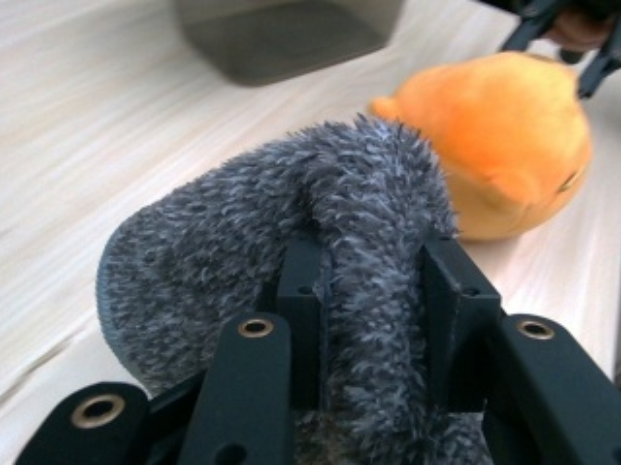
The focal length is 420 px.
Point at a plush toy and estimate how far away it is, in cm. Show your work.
Location: (493, 105)
Opposite edges: (454, 65), (557, 210)
Span in pixels = √((557 − 454)² + (210 − 65)²) = 178 px
Physical span ≈ 10.3 cm
Distance = focal length × physical span ÷ span in pixels = 420 × 10.3 ÷ 178 = 24.3 cm
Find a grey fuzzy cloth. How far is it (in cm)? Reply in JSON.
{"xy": [348, 179], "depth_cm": 10.1}
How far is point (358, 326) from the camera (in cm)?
8.6
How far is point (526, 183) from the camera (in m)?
0.22
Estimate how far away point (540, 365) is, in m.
0.06
